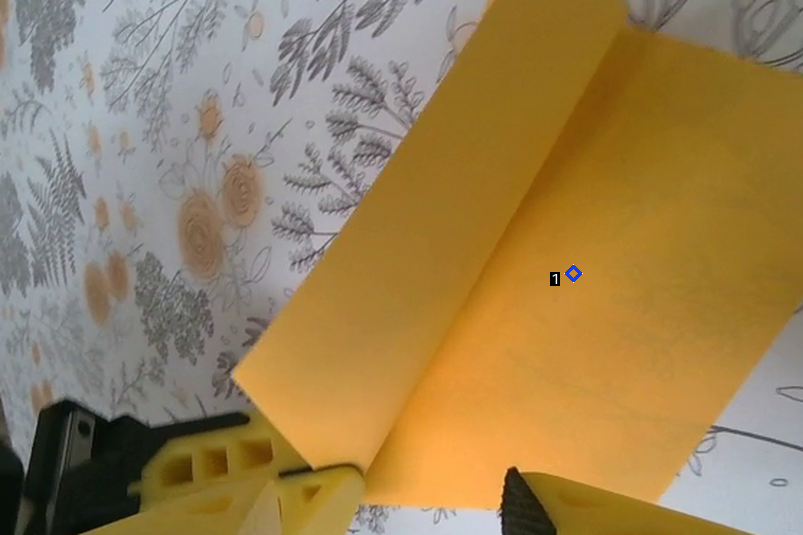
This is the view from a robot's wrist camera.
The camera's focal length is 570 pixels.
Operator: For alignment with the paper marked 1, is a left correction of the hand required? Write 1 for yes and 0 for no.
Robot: 0
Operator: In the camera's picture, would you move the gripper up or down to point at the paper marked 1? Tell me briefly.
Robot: Camera frame says up.
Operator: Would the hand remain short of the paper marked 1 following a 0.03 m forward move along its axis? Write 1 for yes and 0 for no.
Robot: 1
